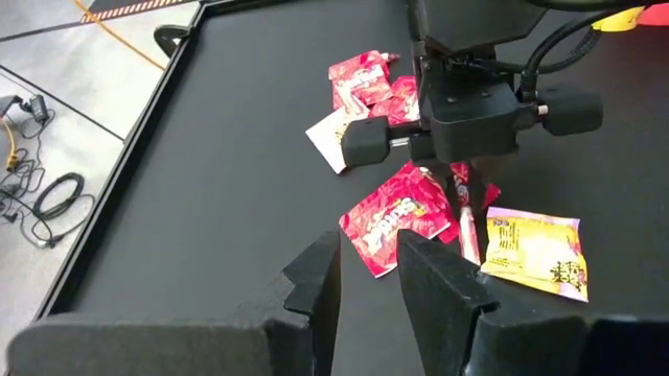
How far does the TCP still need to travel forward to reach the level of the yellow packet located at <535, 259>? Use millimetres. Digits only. 133
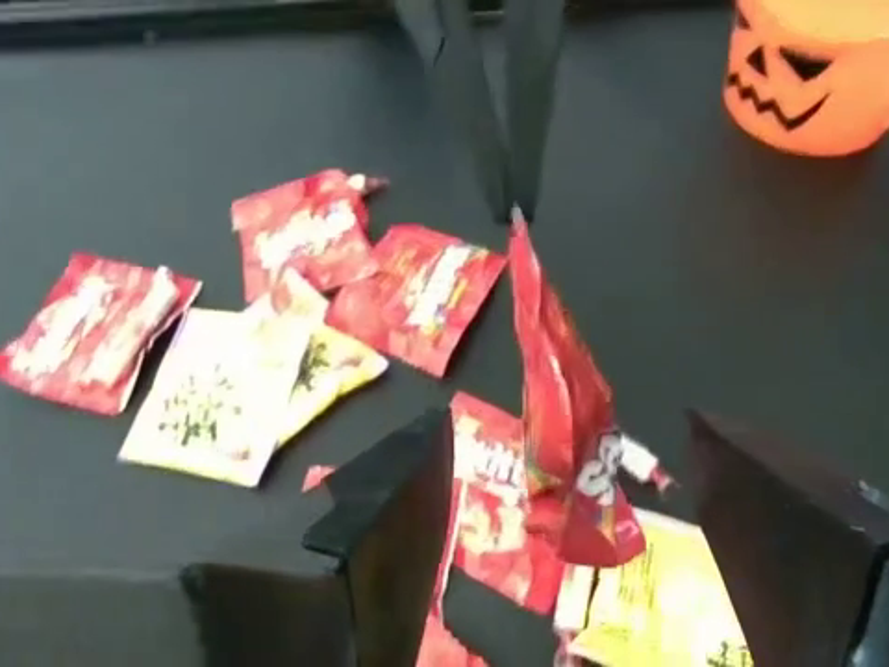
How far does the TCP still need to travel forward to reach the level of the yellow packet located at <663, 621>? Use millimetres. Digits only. 83
